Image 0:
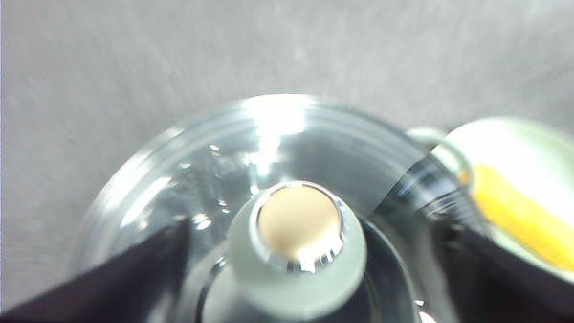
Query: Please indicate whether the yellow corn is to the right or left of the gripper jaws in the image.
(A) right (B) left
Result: A
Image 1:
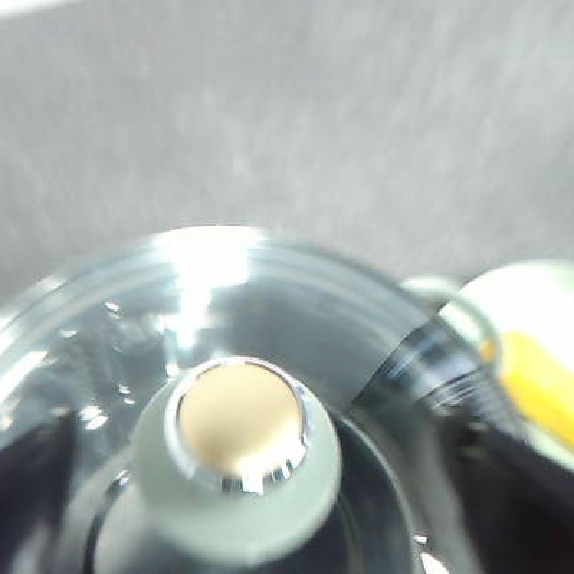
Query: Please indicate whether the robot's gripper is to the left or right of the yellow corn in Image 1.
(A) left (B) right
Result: A
